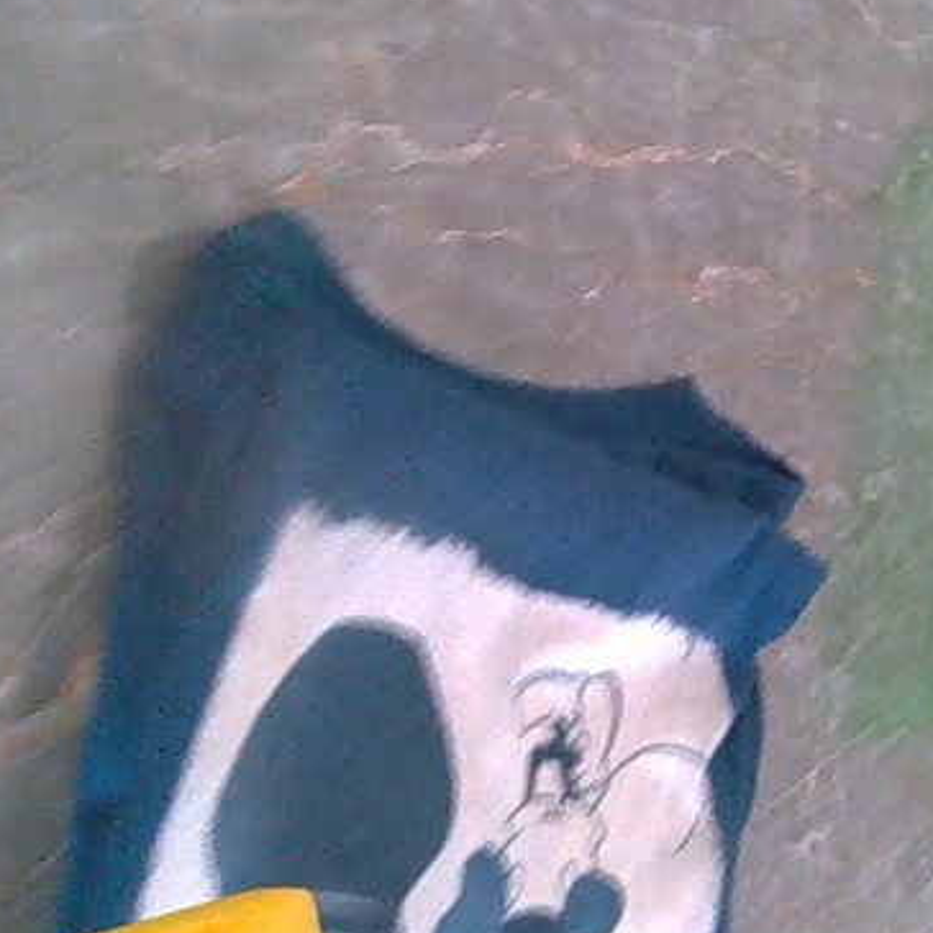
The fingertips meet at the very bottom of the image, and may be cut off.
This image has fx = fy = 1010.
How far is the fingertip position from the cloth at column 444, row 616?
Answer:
The fingertips are 144 mm from the cloth at column 444, row 616.
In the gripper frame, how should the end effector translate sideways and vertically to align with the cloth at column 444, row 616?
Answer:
In the tool frame, pointing the fingers straight at the cloth at column 444, row 616 calls for a shift of 43 mm left and 45 mm down.
